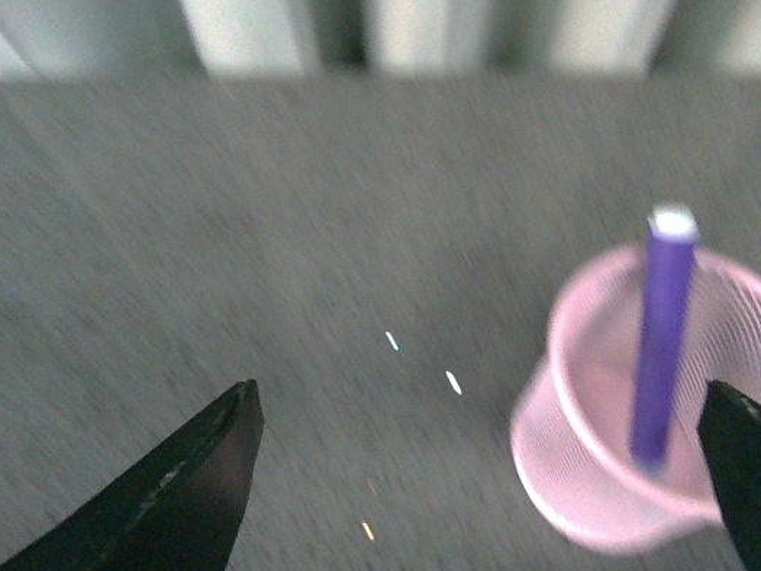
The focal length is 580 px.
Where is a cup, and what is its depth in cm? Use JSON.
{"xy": [750, 339], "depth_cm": 19.8}
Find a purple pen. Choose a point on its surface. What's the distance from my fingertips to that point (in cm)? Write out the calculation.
Where the fingertips would meet: at (470, 404), depth: about 10.2 cm
Purple pen: at (670, 245), depth: about 17.7 cm
Forward = object depth - fingertip depth = 17.7 - 10.2 = 7.5 cm
Right of the fingertips: about 6.8 cm
Down from the fingertips: about -3.3 cm
Straight-line distance = sqrt(forward^2 + right^2 + down^2) = sqrt(7.5^2 + 6.8^2 + (-3.3)^2) = 10.6 cm
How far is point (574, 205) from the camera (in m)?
0.34
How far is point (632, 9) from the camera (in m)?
0.37
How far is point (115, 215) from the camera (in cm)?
32.6
